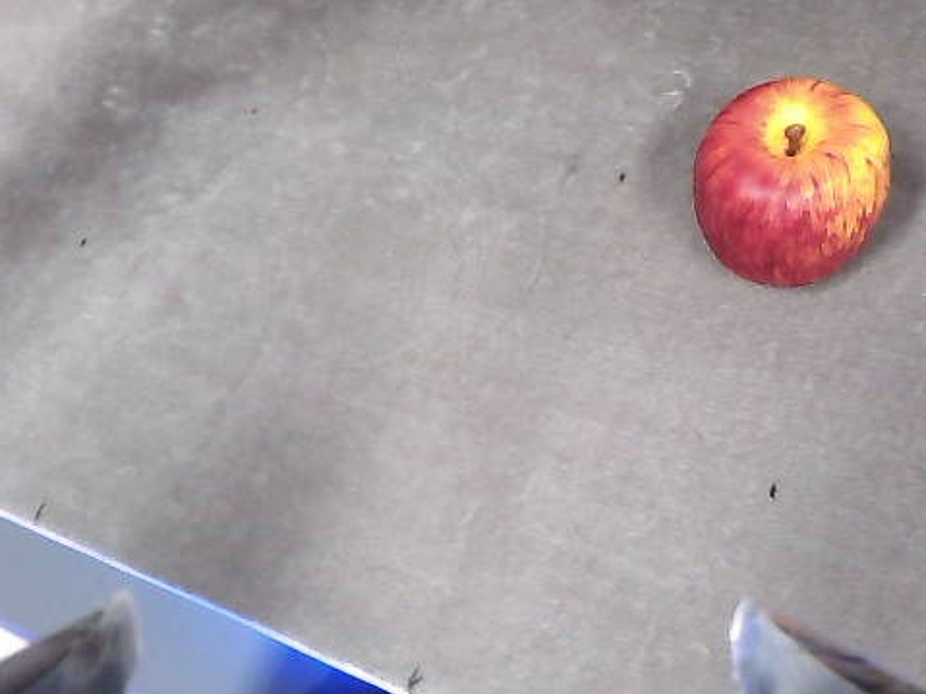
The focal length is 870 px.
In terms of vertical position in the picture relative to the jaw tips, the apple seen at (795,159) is further up.
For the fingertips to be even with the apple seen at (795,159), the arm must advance 21.5 centimeters.
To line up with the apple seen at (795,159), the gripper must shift right.
